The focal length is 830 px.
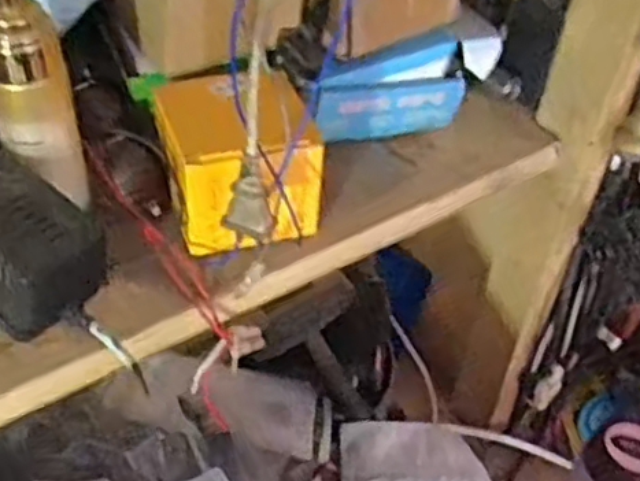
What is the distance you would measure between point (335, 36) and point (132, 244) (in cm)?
18.1

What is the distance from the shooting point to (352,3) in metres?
0.524

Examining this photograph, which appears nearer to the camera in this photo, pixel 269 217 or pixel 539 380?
pixel 269 217

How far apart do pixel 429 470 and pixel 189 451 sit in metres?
0.217

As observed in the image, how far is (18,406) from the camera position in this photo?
0.418 meters

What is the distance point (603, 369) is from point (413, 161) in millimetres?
1538

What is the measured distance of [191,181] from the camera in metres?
0.454

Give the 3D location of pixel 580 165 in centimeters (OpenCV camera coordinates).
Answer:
(19.3, -5.6, 61.8)

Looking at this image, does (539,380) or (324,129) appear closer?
(324,129)

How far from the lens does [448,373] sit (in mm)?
857

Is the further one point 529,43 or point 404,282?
point 404,282

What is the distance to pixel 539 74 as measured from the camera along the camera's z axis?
0.621 meters

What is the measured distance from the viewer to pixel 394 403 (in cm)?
85.6

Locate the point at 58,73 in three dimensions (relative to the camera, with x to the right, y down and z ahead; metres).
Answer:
(-0.136, -0.086, 0.437)

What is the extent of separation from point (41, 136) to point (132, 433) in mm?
259

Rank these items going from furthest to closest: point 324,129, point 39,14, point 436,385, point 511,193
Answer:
point 436,385, point 511,193, point 324,129, point 39,14

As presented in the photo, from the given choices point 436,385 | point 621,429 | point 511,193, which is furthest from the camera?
point 436,385

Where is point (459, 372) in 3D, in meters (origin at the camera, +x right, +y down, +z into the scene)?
(0.143, 0.135, 0.850)

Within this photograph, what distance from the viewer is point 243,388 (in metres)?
0.743

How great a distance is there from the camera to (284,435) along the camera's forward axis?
0.726m

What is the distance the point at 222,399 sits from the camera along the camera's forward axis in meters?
0.723

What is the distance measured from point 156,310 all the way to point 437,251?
16.68 inches

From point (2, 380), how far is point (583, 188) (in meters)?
0.436
